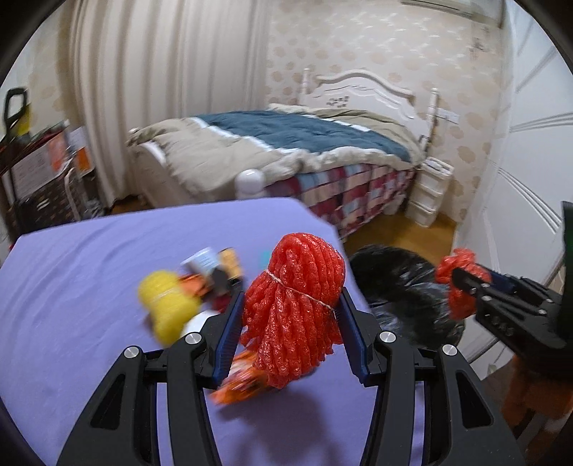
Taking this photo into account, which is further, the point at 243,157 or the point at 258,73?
the point at 258,73

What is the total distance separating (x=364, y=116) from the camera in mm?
1649

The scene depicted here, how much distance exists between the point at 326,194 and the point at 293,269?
0.656m

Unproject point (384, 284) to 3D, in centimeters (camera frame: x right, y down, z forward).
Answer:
(22.4, 10.3, 47.8)

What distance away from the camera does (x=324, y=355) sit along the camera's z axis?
102 millimetres

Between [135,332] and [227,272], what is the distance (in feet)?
0.422

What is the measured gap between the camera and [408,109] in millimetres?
1567

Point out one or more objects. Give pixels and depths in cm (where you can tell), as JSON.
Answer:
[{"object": "bin", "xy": [401, 283], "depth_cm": 44.9}, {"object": "purple table", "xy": [89, 286]}, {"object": "yellow foam net", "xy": [164, 304]}, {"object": "red foam net", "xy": [293, 308]}]

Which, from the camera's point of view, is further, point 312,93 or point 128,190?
point 312,93

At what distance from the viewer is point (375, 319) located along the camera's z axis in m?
0.088

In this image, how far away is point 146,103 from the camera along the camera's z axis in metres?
1.267

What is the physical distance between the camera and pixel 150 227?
327 millimetres

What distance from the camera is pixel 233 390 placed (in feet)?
0.418

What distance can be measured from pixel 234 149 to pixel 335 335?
0.588 meters

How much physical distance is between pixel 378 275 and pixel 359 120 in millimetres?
1662

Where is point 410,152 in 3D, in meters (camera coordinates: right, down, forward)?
(0.882, -0.642, 1.333)

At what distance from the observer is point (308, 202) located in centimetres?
66.4

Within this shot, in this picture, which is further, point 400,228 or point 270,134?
point 400,228
